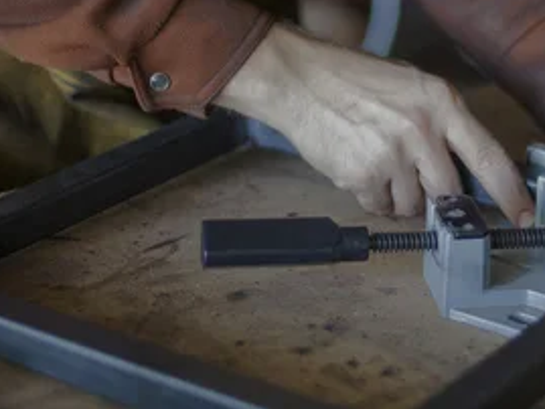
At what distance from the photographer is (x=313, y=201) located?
3.52 feet

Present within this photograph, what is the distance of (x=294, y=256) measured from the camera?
2.92 feet

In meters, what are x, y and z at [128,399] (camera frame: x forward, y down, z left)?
(0.78, 0.11, 0.08)

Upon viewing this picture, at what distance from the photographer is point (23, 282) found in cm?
94

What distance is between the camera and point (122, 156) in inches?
41.5

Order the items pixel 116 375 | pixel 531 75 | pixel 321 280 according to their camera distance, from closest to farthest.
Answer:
1. pixel 116 375
2. pixel 321 280
3. pixel 531 75

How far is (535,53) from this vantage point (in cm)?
117

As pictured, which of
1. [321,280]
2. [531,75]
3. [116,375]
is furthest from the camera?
[531,75]

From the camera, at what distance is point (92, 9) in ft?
3.20

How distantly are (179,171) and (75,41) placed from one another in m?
0.15

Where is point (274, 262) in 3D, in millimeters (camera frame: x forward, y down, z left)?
(892, 37, -1)

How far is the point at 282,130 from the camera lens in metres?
1.03

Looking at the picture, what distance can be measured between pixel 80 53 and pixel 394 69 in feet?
0.74

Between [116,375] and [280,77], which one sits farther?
[280,77]

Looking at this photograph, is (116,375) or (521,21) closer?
(116,375)

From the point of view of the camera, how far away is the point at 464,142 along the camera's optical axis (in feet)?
3.26

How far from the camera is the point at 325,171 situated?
1.03 m

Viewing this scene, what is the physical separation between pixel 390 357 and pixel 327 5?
0.63 m

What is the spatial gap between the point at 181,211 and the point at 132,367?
29 centimetres

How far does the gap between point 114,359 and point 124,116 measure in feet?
1.72

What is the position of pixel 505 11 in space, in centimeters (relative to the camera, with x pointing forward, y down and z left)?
(120, -17, -20)

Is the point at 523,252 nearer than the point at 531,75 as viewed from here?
Yes

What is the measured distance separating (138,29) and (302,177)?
200 mm
